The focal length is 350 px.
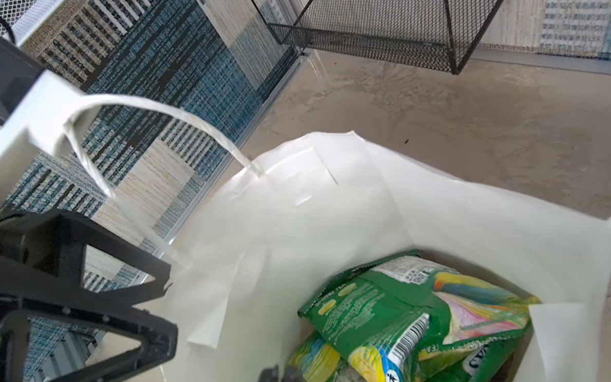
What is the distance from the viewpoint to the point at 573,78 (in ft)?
1.491

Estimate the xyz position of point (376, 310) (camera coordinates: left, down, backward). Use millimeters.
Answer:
(-53, 86, -270)

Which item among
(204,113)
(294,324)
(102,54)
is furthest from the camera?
(204,113)

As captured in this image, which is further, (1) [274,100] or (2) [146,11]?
(1) [274,100]

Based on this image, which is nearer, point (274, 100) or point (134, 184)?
point (134, 184)

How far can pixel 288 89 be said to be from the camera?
681mm

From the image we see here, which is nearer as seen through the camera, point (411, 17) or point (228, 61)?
point (411, 17)

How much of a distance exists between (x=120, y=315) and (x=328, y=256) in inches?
7.26

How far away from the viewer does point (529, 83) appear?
47.6 centimetres

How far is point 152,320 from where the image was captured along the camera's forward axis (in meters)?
0.143

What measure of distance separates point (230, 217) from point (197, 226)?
22mm

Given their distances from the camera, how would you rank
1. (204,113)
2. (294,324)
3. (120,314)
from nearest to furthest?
(120,314) → (294,324) → (204,113)

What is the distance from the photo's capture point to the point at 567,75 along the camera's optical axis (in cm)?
46.0

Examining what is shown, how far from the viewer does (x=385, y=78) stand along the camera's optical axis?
23.11 inches

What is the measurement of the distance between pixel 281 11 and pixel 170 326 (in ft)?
2.296

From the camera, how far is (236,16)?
658mm

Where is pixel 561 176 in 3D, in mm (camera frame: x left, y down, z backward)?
(-277, -15, -403)

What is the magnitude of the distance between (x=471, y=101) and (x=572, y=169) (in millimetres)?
148

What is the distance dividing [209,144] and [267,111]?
136 millimetres

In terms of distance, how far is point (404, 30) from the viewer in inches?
24.17

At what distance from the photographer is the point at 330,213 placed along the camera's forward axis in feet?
0.845

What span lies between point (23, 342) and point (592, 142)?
51.8 centimetres

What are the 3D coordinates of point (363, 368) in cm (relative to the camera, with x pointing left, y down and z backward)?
(-3.8, 11.4, -24.0)
